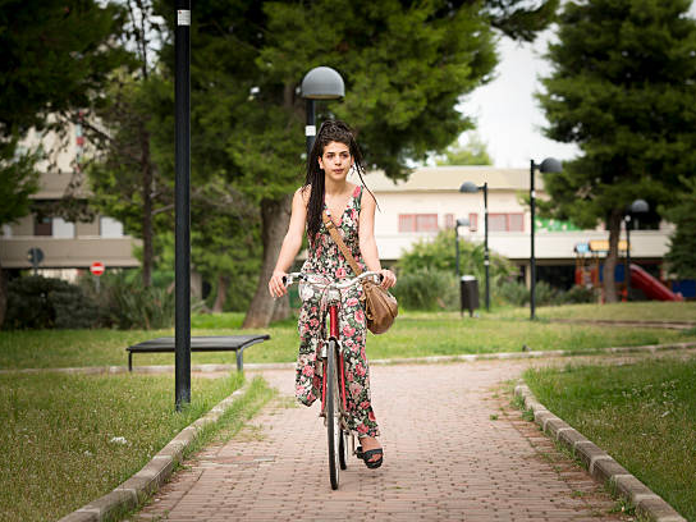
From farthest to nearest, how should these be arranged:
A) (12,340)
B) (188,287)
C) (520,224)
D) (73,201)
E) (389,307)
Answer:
(520,224), (73,201), (12,340), (188,287), (389,307)

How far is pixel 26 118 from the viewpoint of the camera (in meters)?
25.4

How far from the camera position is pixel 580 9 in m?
42.8

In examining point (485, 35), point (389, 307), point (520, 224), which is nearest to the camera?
point (389, 307)

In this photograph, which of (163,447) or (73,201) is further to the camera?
(73,201)

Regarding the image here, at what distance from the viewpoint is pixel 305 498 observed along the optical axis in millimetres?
6680

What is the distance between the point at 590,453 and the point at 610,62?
121 ft

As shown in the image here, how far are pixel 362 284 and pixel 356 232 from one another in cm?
39

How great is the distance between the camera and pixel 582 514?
6094mm

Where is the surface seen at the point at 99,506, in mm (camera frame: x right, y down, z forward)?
(-1260, 1240, 5832)

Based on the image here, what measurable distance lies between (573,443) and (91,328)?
2006 centimetres

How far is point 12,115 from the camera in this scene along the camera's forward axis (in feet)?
76.3

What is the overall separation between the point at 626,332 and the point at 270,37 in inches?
384

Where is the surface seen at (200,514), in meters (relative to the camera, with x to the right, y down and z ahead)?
(-0.80, 1.38, 6.24)

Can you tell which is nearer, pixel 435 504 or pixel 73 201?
pixel 435 504

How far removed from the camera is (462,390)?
42.2 ft

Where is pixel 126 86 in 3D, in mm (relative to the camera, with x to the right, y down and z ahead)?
(-6514, -5125, 33813)

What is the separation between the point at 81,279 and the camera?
93.0 feet

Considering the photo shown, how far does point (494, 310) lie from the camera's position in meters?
36.7

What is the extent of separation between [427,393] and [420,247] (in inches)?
1284

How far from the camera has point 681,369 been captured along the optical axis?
12406 mm

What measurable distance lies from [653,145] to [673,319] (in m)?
16.0
